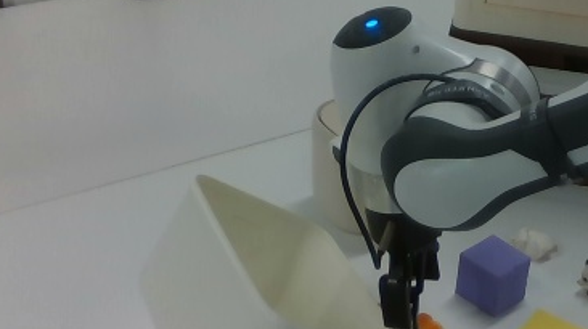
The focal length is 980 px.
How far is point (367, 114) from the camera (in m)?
0.830
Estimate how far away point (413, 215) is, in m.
0.766
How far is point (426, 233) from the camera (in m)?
0.931
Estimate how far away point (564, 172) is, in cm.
71.5
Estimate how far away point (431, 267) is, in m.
1.060
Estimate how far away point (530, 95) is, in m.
0.818
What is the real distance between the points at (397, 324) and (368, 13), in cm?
30.7
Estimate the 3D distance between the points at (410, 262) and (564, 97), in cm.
30.3
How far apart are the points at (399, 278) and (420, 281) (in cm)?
3.8
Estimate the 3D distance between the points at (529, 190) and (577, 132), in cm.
6.4
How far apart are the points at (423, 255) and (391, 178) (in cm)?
21.9
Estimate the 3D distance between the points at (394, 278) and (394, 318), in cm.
4.8
